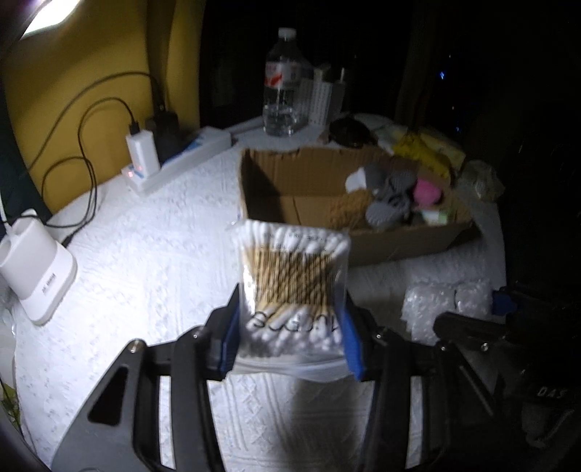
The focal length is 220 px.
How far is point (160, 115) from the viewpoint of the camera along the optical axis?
0.24 m

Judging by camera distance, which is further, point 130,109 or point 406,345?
point 130,109

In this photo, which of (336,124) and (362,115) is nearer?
(336,124)

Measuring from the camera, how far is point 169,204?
0.26 metres

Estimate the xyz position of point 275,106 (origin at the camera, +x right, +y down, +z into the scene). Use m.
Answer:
(-0.024, -0.242, 0.375)

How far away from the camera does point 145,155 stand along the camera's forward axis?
0.23 meters

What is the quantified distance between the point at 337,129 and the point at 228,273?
1.134 ft

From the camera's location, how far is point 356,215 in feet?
0.64

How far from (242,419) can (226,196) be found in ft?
0.81

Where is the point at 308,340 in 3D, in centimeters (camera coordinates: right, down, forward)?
(0.9, 4.7, 9.0)

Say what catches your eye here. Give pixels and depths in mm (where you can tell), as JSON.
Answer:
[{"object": "white stand", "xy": [36, 269]}, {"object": "pink plush ball", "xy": [429, 191], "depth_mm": 243}, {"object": "water bottle", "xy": [283, 84]}, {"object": "cardboard box", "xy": [399, 243], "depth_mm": 195}]

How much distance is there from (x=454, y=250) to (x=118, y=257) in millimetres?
435

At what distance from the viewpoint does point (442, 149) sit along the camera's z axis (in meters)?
0.39

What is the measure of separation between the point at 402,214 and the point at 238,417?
0.21 meters

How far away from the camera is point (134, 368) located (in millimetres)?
51

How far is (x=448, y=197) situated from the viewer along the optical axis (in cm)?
24.1

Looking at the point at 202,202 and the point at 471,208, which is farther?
the point at 471,208

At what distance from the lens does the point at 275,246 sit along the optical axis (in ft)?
0.36
